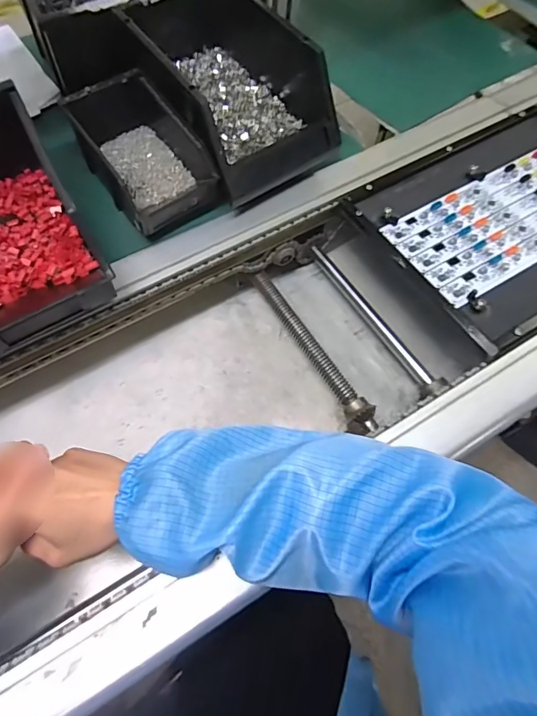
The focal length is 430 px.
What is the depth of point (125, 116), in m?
0.454
